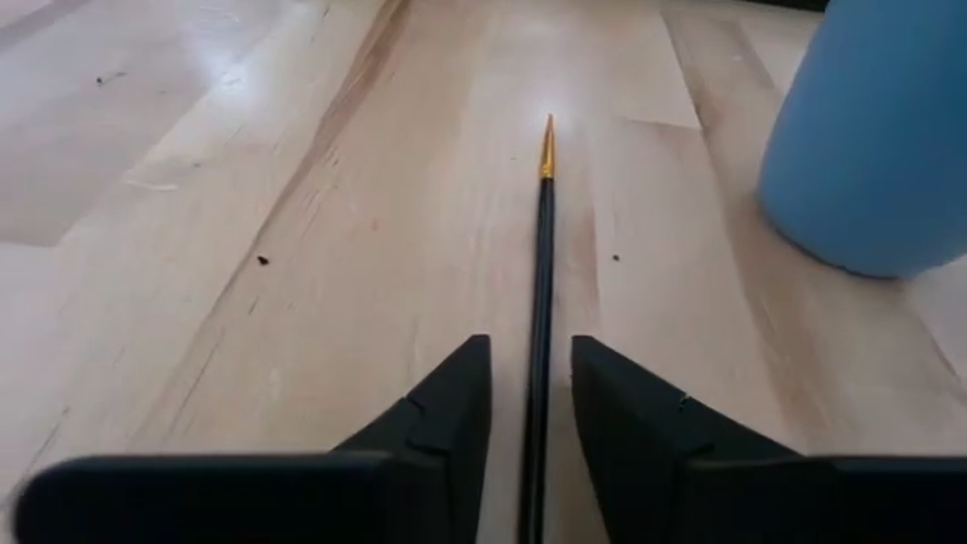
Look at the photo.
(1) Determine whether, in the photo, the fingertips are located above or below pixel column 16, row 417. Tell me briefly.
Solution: In the photo, the fingertips are above pixel column 16, row 417.
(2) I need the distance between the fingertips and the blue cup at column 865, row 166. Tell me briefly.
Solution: Looks like 10.3 cm.
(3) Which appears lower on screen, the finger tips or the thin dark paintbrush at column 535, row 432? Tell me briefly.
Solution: The thin dark paintbrush at column 535, row 432 is lower in the photo.
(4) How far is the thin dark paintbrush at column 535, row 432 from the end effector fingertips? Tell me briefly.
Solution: approx 1.5 cm
